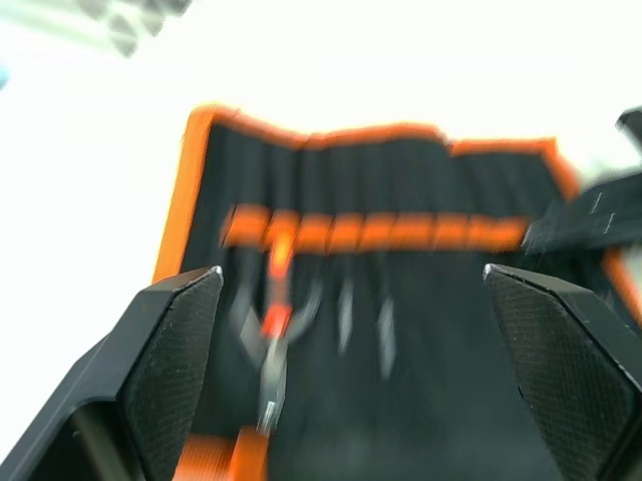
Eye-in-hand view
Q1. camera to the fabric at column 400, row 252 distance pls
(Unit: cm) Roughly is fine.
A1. 19 cm.

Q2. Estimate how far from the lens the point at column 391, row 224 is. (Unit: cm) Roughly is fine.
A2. 20 cm.

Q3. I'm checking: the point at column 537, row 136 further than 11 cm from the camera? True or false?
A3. True.

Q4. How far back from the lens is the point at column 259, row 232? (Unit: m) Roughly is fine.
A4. 0.19 m.

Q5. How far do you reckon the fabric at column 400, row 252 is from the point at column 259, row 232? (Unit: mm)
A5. 68 mm.

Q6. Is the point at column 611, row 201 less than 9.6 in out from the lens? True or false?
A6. True.

